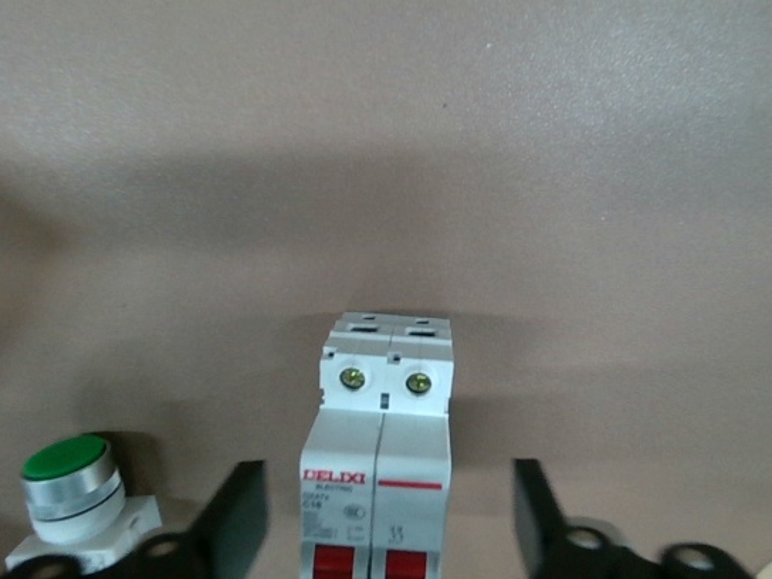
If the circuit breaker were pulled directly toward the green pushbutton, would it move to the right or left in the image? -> left
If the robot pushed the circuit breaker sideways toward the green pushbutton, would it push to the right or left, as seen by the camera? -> left
